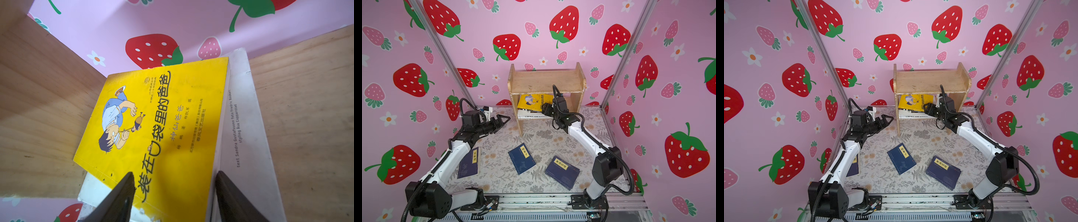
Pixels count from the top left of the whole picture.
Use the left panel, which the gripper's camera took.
Fingertips: closer than 10cm to the yellow book at (153, 123)?

Yes.

